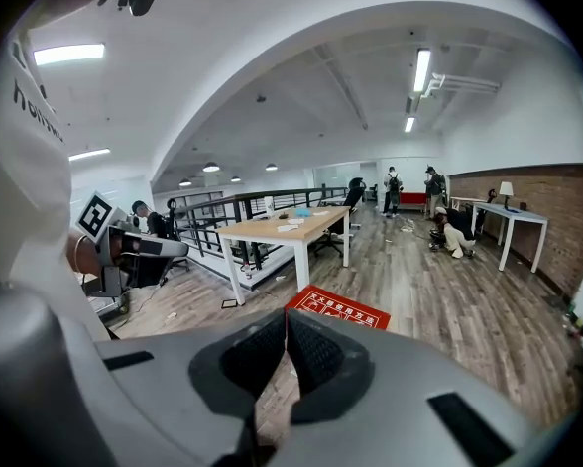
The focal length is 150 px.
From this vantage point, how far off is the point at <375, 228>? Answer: It's 333.0 centimetres away.
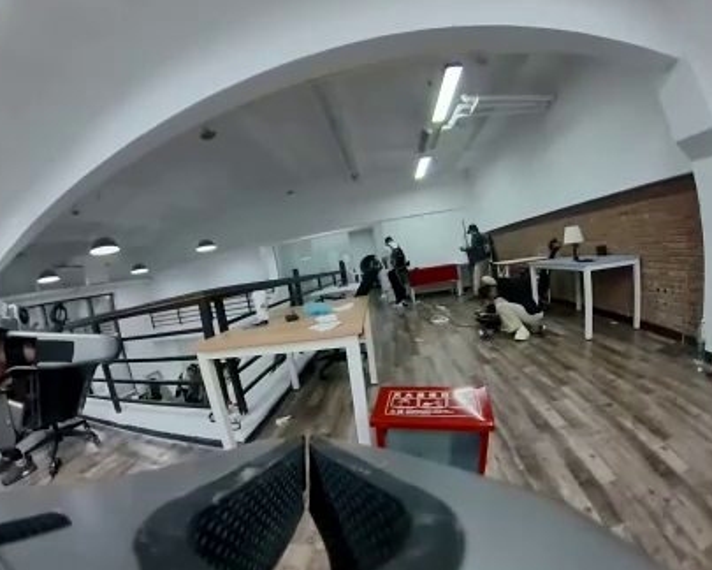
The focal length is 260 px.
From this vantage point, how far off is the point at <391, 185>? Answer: It's 600.5 centimetres away.
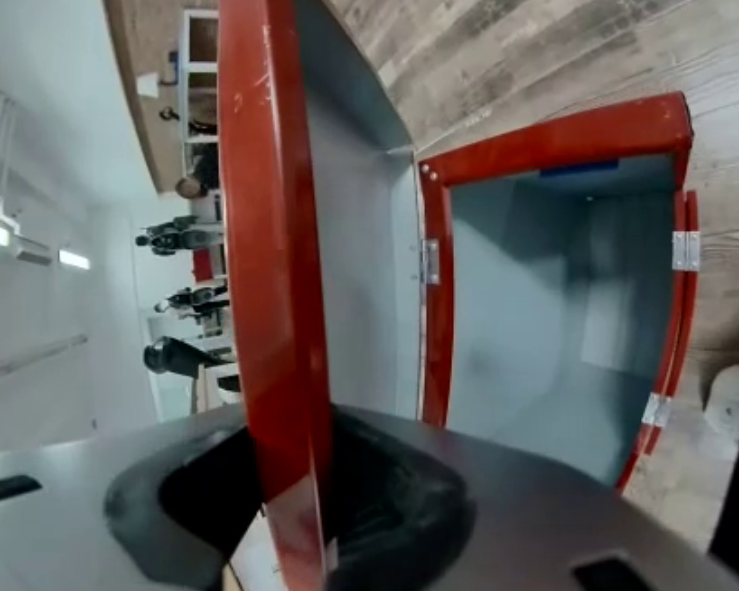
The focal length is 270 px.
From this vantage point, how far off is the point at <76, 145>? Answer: It's 198.7 centimetres away.
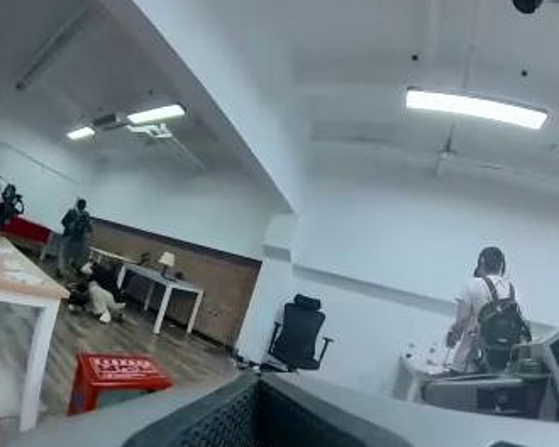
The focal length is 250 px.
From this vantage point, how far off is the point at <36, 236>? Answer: It's 432.4 centimetres away.
